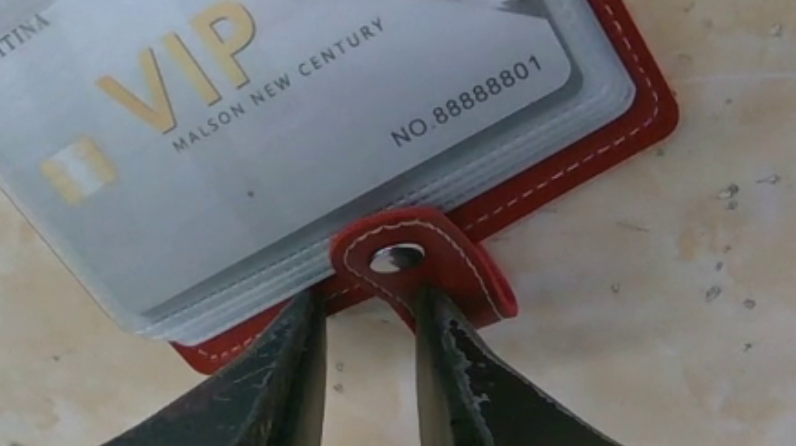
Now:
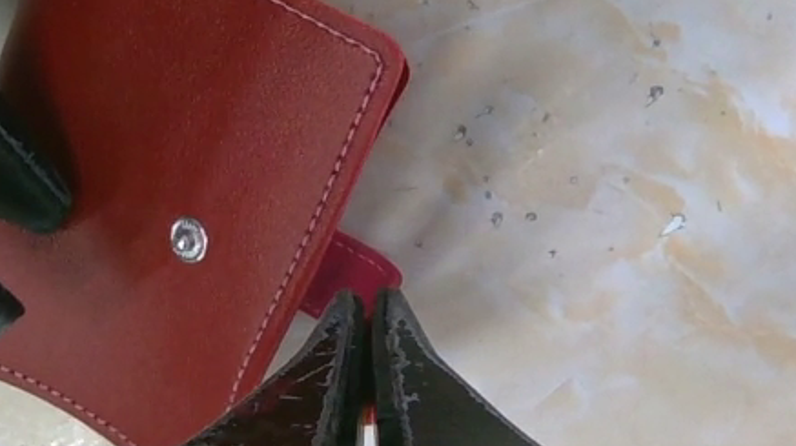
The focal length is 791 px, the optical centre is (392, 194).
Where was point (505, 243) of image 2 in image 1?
[706, 319]
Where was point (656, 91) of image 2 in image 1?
out of view
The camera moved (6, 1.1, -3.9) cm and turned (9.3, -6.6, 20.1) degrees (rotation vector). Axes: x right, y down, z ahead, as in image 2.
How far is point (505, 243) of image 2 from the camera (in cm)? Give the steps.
Match in image 1: (706, 319)
Lens distortion: small
Corrected for the turn = (706, 319) rotated by (-9.3, 6.6, -20.1) degrees = (877, 319)
Shift in x = 877 − 505 = 372 px
Pixels from centre = 877 − 392 = 485 px
Depth = (focal length × move right − pixels from centre × move ahead) ÷ shift = (791 × 6 − 485 × (-3.9)) ÷ 372 = (4746 − (-1891.5)) ÷ 372 = 6637.5 ÷ 372 = 17.8 cm
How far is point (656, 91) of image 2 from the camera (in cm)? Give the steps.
Match in image 1: out of view, so can't triangulate
Depth ≈ 16.6 cm
